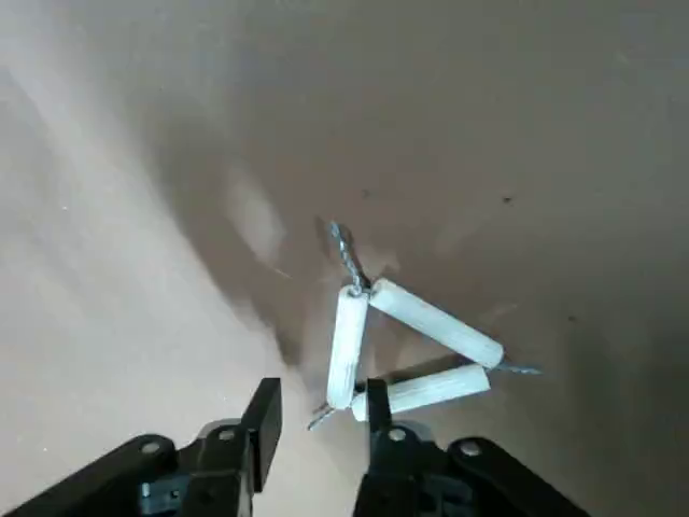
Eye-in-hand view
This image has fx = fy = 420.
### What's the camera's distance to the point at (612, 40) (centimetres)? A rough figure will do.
11

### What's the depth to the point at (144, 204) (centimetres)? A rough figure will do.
14

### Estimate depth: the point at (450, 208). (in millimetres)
138

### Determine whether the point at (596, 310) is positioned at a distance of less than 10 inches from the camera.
Yep.

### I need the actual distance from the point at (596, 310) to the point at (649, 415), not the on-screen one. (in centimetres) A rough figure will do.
7

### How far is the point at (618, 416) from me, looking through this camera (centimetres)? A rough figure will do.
18

